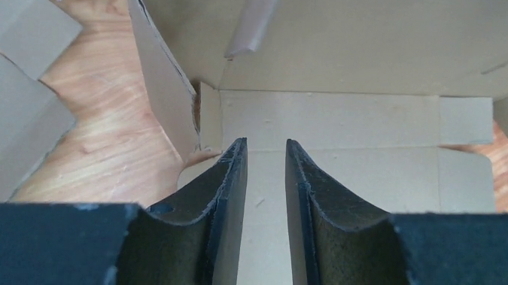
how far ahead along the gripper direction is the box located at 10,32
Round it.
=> 5 inches.
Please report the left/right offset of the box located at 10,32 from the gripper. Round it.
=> Left: 8 inches.
